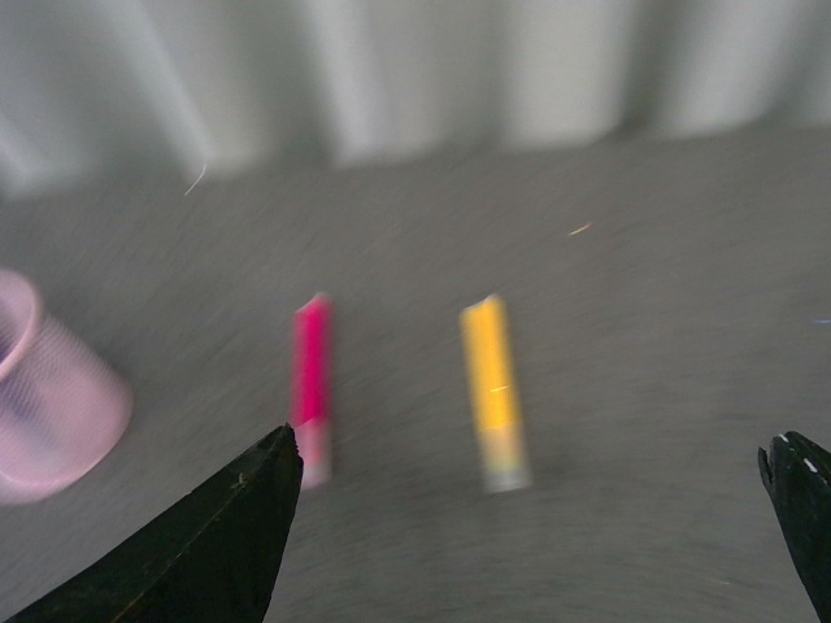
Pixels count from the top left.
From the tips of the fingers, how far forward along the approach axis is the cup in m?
~0.139 m
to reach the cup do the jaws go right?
no
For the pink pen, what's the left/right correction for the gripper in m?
left: 0.102 m
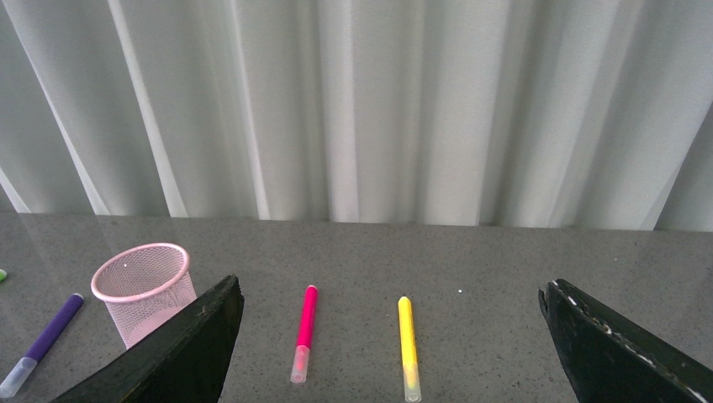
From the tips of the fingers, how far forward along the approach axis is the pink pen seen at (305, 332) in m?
~0.225 m
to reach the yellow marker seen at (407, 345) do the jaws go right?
yes
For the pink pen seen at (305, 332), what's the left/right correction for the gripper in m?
left: 0.063 m
